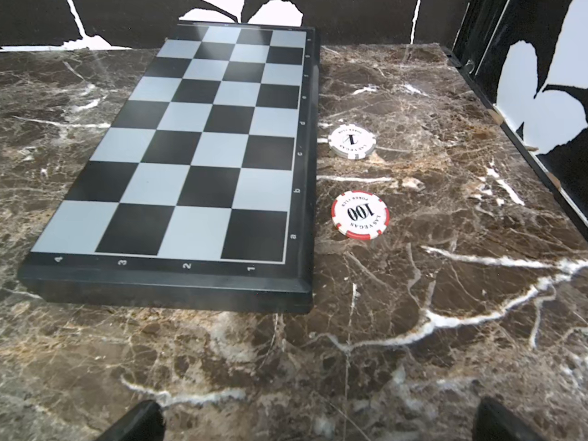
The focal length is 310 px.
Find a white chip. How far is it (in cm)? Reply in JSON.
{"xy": [352, 142], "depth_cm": 25.4}
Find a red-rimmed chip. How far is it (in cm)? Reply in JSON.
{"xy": [359, 214], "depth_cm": 21.1}
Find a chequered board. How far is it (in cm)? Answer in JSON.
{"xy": [186, 148], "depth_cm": 19.9}
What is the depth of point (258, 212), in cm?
17.2
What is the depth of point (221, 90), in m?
0.24
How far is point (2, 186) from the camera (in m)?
0.21
